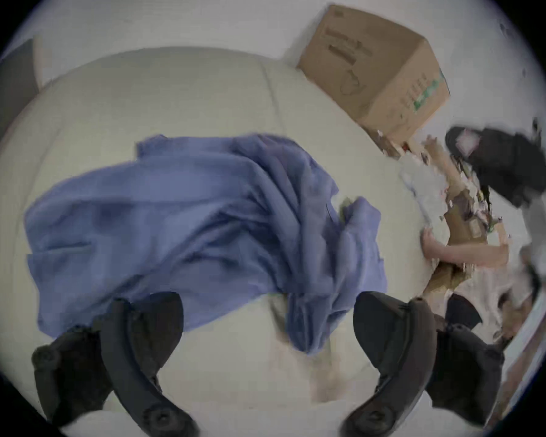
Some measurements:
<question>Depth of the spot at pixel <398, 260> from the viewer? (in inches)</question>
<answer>11.9 inches</answer>
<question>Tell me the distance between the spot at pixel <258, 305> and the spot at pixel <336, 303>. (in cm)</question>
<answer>8.1 centimeters</answer>
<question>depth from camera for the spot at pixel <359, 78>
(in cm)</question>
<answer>49.9 centimeters</answer>
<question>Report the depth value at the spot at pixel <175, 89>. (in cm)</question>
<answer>28.0 centimeters</answer>
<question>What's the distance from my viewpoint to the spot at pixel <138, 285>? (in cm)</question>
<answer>11.6 centimeters</answer>
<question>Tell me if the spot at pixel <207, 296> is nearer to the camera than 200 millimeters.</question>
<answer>yes</answer>
